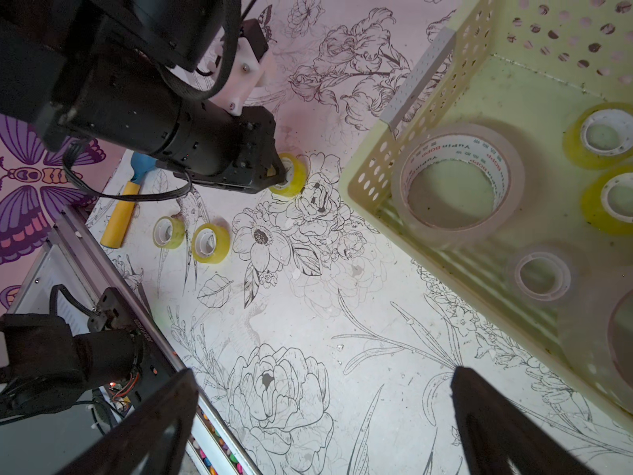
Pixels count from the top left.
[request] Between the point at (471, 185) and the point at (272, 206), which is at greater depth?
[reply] the point at (272, 206)
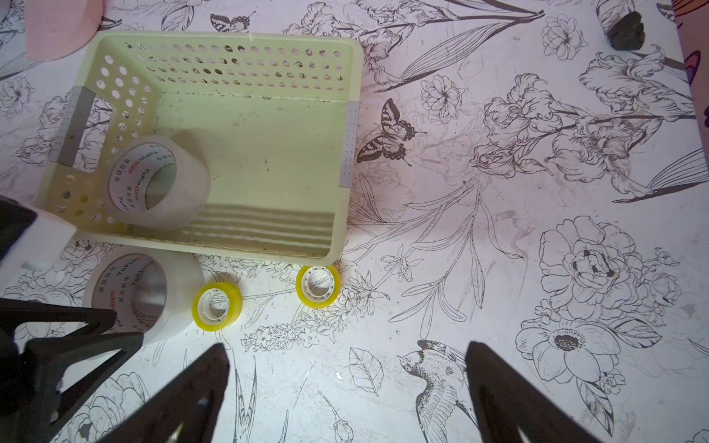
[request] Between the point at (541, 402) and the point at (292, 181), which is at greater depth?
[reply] the point at (292, 181)
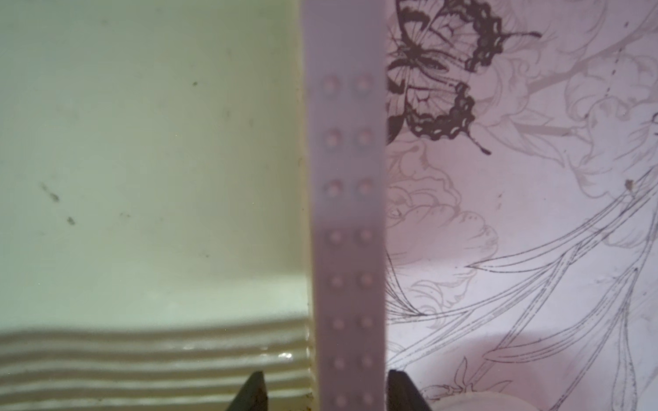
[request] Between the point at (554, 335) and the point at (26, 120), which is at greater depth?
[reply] the point at (554, 335)
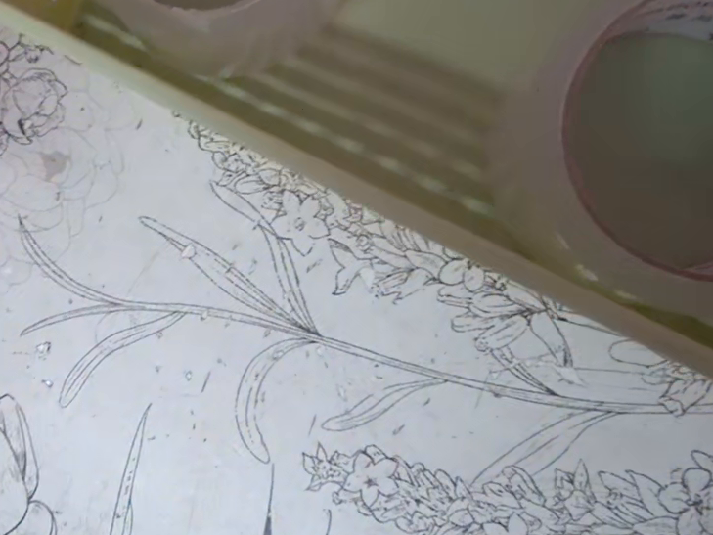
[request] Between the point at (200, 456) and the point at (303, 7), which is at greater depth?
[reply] the point at (200, 456)
